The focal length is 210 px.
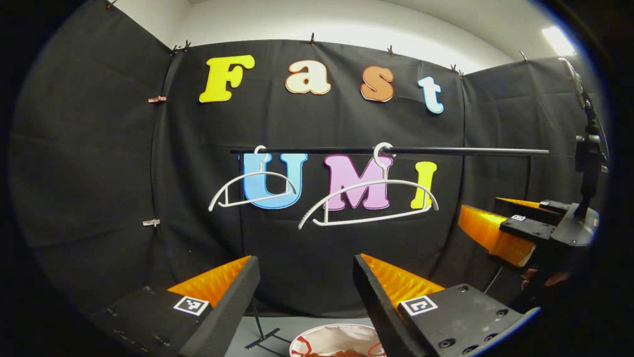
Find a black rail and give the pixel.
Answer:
(471, 151)

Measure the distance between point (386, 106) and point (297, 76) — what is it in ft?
1.709

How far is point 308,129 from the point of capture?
97.2cm

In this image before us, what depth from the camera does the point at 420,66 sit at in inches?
38.16

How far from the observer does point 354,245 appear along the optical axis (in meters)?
1.009

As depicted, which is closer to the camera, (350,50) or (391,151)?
(391,151)

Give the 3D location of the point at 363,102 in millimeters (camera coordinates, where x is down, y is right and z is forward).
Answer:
(-458, 255, 992)

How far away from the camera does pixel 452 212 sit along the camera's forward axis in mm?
1095

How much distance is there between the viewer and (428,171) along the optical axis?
1036 mm

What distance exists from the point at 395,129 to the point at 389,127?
0.037m

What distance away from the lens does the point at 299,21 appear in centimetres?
96.2

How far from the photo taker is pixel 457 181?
106.9cm

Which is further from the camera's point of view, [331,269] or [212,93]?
[331,269]

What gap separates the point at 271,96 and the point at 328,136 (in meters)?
0.372

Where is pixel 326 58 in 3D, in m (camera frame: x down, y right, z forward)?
(-0.750, 0.061, 0.938)

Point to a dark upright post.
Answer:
(587, 149)

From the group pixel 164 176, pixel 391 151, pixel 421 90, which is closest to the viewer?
pixel 391 151

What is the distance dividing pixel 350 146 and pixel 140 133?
110.2 centimetres

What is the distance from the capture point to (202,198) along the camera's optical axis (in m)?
0.923

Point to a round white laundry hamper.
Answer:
[345,333]
